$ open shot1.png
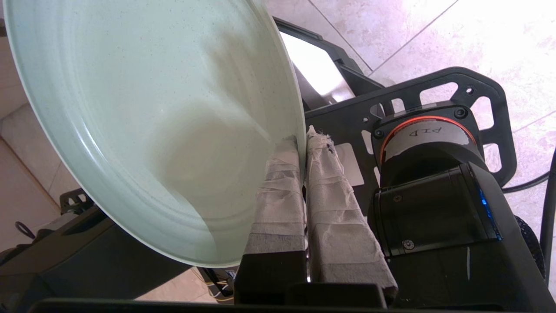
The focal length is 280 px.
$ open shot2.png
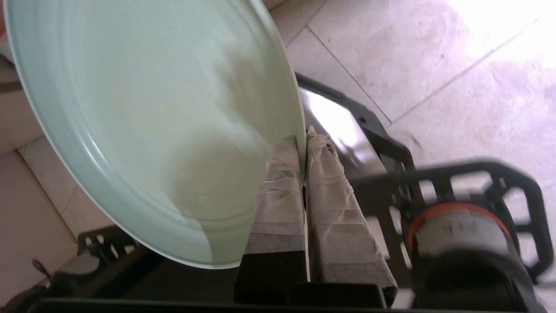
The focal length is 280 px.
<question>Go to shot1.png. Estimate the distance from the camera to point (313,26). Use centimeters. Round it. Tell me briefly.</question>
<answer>It's roughly 69 cm from the lens.</answer>
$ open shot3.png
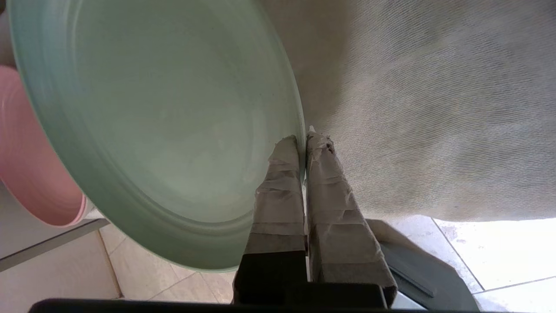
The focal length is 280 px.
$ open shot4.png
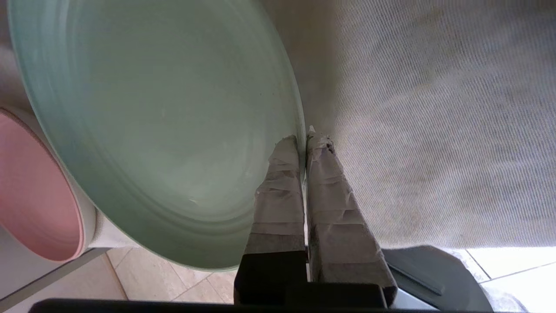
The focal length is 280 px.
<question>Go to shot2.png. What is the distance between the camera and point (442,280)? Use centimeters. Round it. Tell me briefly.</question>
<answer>Looks like 22 cm.</answer>
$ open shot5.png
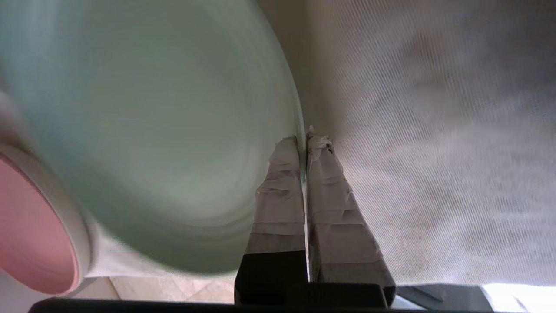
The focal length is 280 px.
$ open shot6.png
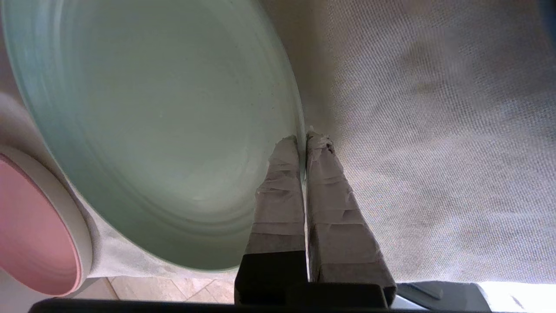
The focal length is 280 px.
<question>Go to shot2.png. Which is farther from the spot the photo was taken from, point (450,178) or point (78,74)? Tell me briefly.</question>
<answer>Point (450,178), it's more distant.</answer>
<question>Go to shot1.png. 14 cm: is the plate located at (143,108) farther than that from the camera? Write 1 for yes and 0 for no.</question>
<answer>1</answer>
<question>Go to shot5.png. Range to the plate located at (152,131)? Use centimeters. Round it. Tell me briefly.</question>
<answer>19 cm from the camera.</answer>
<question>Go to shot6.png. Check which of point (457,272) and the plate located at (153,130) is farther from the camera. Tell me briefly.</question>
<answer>The plate located at (153,130) is the farther one.</answer>
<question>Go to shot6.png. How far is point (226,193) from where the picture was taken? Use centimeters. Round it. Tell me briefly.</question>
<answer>Estimated at 20 cm.</answer>
